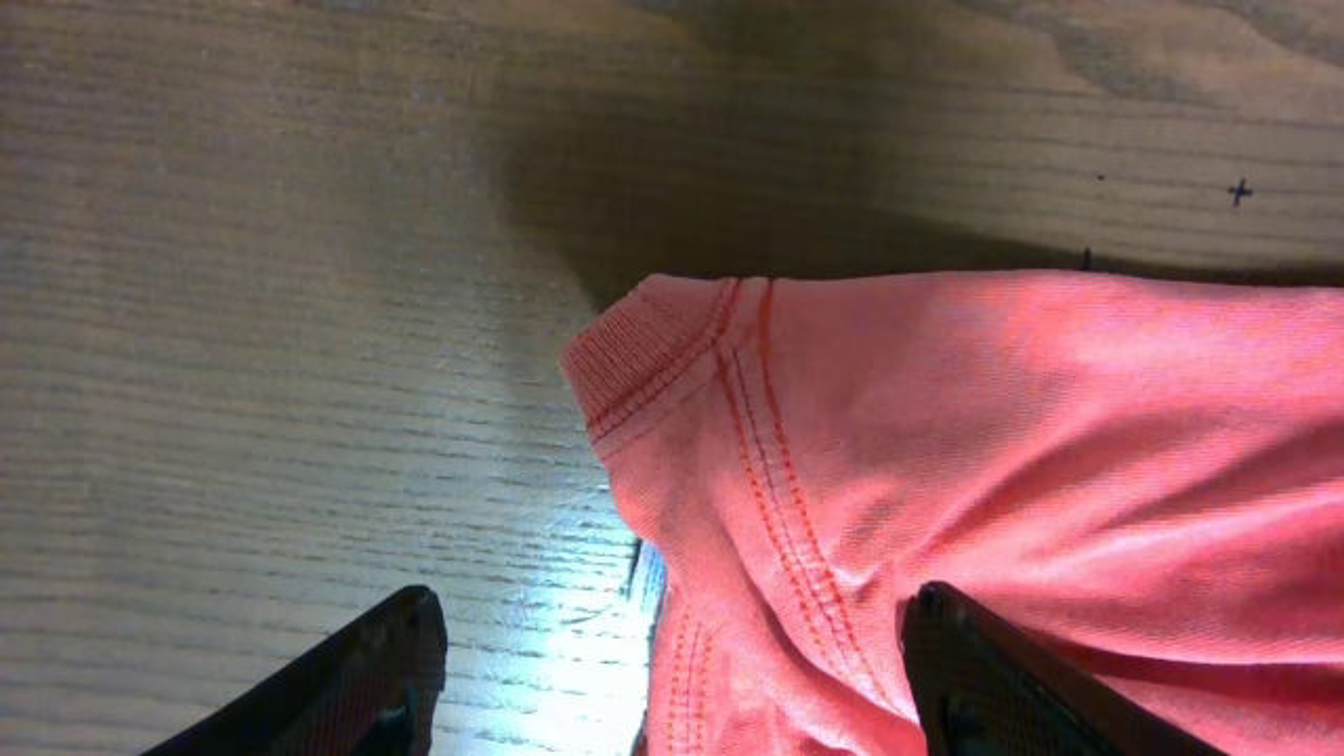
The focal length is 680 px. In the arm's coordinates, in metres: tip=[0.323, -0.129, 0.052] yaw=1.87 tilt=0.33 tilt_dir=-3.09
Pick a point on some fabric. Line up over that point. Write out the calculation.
Fabric: pixel (1046, 439)
Spot straight below the gripper: (654, 522)
Offset right in the picture ≈ 0.084 m
Offset up in the picture ≈ 0.015 m
Picture right, in the arm's axes = (cos(yaw), sin(yaw)) = (cos(1.87), sin(1.87)) = (-0.295, 0.956)
Picture up, in the arm's axes = (-sin(yaw), cos(yaw)) = (-0.956, -0.295)
Move = offset right × picture right + offset up × picture up = 0.084 × (-0.295, 0.956) + 0.015 × (-0.956, -0.295) = (-0.039, 0.076) m
Goal = tip + move = (0.323, -0.129) + (-0.039, 0.076) = (0.284, -0.053) m
Distance to move = √((-0.039)² + 0.076²) = 0.085 m
Lined up to begin with (within 0.02 m)? 0.085 ≥ 0.02, so no
